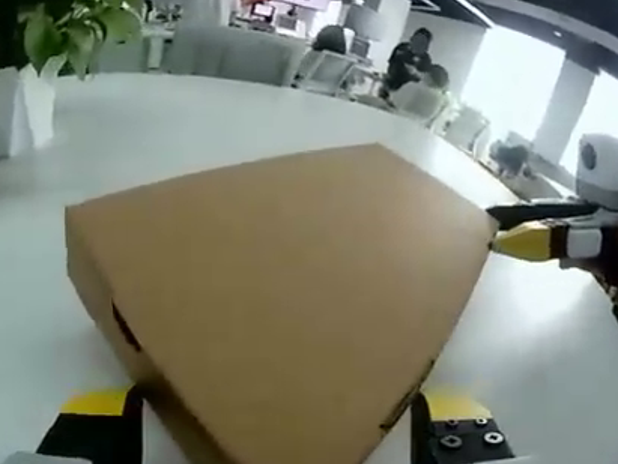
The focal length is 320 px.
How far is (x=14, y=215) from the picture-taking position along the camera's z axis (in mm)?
205

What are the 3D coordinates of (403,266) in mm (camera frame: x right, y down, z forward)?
(47, 16, 153)

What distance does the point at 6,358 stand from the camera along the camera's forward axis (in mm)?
116

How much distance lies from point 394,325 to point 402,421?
0.108 m

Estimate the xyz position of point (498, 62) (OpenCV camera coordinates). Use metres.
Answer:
(3.240, -2.881, 4.093)

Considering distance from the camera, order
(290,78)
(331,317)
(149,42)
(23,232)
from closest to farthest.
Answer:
(331,317) < (23,232) < (290,78) < (149,42)

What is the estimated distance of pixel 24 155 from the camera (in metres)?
0.284

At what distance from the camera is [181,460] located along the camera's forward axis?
0.397 ft

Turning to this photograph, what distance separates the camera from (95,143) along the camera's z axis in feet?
1.147

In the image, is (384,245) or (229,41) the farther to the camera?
(229,41)

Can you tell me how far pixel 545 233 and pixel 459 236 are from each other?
7.8 centimetres

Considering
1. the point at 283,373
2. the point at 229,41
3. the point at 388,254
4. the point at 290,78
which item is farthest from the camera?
the point at 290,78

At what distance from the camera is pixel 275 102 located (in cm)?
72.0

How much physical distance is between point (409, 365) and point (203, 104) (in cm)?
61.4

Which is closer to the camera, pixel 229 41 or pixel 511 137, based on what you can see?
pixel 229 41

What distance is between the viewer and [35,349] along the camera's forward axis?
132 mm

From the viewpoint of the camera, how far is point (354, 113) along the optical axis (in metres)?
0.874

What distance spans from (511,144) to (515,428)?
15.427ft

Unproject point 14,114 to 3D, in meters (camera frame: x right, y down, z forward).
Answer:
(-0.348, -0.158, 0.242)

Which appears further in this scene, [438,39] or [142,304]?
[438,39]

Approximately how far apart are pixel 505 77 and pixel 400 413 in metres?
5.749

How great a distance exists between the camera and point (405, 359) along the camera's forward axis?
0.108 m

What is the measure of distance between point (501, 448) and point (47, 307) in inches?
9.90
